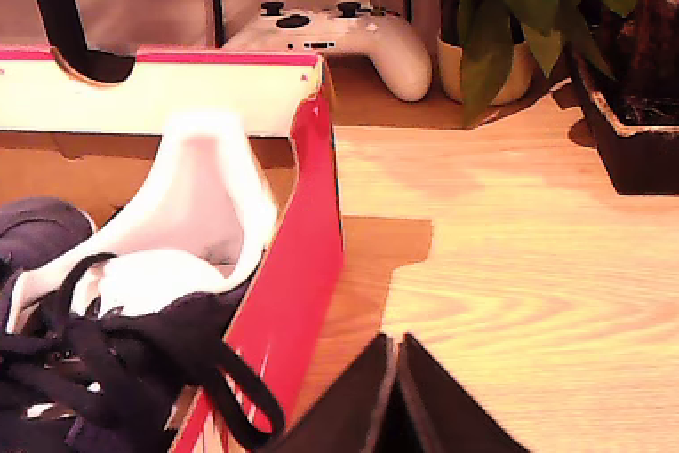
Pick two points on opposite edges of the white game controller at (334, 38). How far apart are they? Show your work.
Physical size ≈ 13.9 cm
Opposite edges: (258, 16), (431, 66)
Size in the image = sqrt((431 - 258)^2 + (66 - 16)^2) = 180 px
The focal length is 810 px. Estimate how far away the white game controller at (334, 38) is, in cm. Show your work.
Depth = focal length * physical size / size in the image = 810 * 13.9 / 180 = 62.5 cm
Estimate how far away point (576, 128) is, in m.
0.53
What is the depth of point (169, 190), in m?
0.32
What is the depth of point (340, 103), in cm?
58.3
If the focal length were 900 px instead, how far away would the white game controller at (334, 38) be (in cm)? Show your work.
Depth = focal length * physical size / size in the image = 900 * 13.9 / 180 = 69.5 cm
